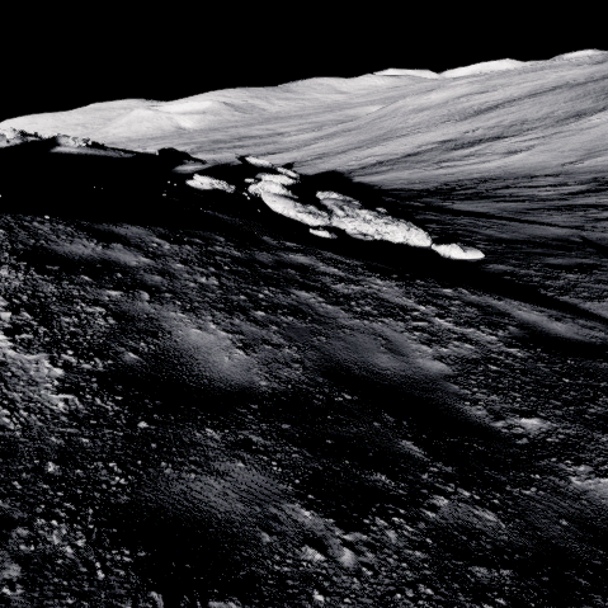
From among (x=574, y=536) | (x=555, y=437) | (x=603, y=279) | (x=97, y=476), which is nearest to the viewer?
(x=97, y=476)

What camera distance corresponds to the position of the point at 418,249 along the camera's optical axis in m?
8.96

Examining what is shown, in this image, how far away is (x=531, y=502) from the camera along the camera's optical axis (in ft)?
8.45

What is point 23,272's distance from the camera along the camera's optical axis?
142 inches

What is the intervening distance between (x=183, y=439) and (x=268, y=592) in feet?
3.19

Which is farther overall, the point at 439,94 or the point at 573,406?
the point at 439,94

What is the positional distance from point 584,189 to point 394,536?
1921 centimetres

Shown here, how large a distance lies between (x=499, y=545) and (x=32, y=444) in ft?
8.24

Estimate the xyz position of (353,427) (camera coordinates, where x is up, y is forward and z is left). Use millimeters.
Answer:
(-846, 2881, -329)

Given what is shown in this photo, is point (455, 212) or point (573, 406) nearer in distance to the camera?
point (573, 406)

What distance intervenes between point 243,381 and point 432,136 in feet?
150

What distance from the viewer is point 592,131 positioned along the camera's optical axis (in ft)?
89.7

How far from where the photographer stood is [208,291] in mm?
4234

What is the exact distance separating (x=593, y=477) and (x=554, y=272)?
5907 millimetres

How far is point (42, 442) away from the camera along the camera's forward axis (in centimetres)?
215

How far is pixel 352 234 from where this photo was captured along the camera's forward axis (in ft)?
28.8

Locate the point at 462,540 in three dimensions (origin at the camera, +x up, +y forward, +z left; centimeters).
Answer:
(-120, 220, -80)

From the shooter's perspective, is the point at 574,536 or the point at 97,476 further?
the point at 574,536

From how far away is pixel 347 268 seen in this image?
5.90 m

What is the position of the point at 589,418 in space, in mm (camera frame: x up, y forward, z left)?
(-911, 3505, -2278)

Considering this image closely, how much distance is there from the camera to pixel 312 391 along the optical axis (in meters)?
3.19

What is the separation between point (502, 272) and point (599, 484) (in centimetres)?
555

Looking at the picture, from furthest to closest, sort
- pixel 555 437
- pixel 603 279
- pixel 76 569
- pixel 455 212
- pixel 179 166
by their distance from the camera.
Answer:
pixel 179 166, pixel 455 212, pixel 603 279, pixel 555 437, pixel 76 569
